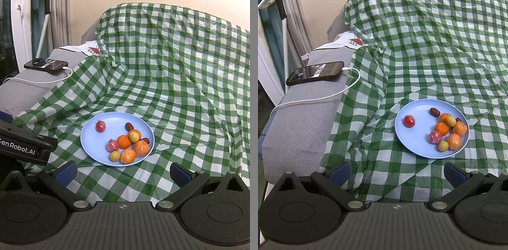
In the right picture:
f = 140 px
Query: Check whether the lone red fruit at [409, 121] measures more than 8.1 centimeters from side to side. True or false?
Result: False.
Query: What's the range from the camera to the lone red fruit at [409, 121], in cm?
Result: Around 37 centimeters.
